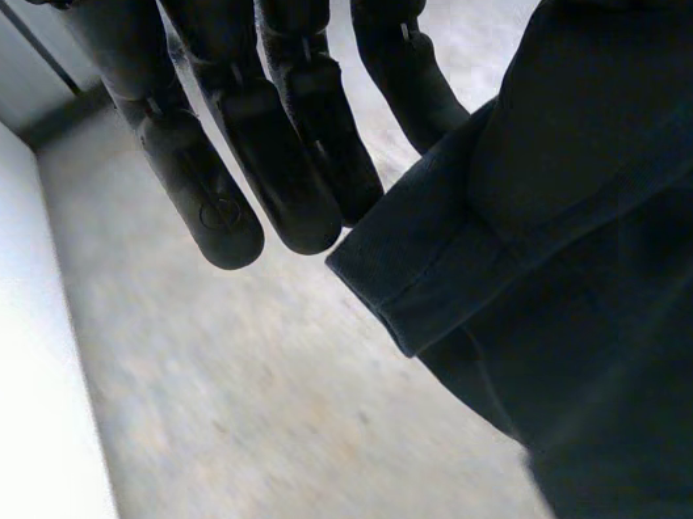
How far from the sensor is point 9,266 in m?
0.763

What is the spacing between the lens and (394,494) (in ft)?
1.768

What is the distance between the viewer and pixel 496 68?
87.6cm

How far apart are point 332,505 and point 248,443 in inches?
5.24

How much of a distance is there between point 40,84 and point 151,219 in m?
0.438

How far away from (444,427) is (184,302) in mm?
440

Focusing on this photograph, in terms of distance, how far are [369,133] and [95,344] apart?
1.840ft

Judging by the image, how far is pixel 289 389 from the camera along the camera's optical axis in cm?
65.1

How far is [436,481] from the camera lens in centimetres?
53.2

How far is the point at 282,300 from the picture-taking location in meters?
0.737

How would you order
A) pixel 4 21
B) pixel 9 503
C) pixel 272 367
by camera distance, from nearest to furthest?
pixel 9 503 → pixel 272 367 → pixel 4 21

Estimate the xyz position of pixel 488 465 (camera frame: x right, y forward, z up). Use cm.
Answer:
(14.7, 52.4, -21.4)

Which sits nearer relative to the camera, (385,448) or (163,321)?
(385,448)

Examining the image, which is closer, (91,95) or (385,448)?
(385,448)

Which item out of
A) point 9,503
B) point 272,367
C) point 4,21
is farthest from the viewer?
point 4,21

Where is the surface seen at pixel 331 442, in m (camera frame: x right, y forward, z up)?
(-0.017, 0.593, -0.211)

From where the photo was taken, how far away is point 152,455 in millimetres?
652

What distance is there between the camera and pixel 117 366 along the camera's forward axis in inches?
29.90

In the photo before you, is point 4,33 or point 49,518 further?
point 4,33

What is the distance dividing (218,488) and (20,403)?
0.793ft

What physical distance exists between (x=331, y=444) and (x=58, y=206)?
79.1cm

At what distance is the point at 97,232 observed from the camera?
958mm

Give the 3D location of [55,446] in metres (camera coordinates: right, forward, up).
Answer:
(-0.331, 0.597, -0.214)
